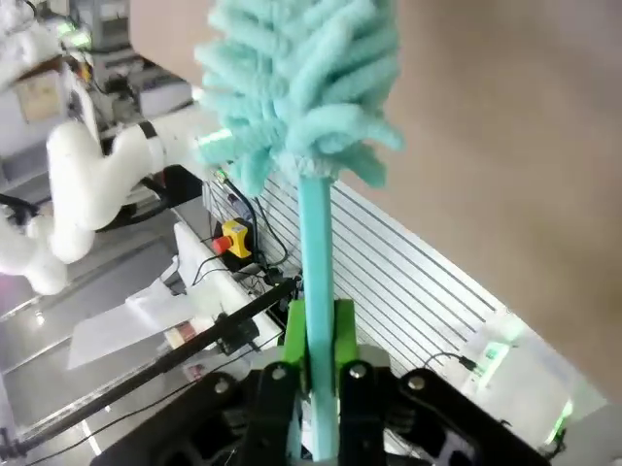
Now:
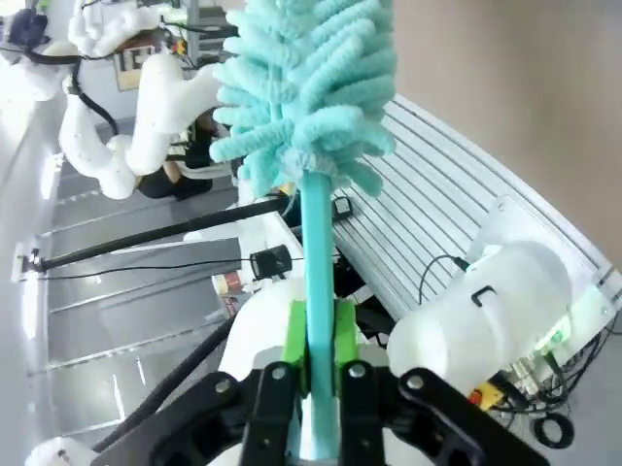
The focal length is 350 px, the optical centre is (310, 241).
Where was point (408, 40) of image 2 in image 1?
[439, 175]
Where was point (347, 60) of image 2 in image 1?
moved
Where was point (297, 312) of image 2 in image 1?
moved
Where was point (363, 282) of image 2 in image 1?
hidden
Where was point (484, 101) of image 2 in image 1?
[540, 281]
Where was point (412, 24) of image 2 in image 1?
[448, 156]
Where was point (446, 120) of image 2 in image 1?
[484, 285]
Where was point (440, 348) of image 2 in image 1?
out of view
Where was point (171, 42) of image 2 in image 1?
[75, 65]
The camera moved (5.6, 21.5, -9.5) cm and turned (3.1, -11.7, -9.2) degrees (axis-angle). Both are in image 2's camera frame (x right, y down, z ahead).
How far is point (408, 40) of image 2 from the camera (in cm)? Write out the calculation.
Match in image 1: (439, 175)
Lens distortion: too large to triangulate
Depth ≈ 34.9 cm
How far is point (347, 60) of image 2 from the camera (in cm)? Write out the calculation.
Match in image 1: it moved, so can't triangulate
Depth ≈ 9.9 cm
